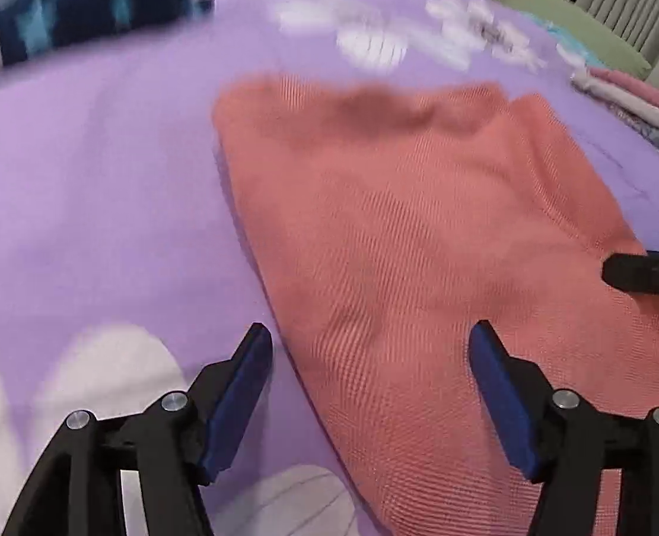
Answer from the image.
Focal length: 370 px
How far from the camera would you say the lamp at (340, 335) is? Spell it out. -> can't see any lamp
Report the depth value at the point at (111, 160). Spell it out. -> fifteen centimetres
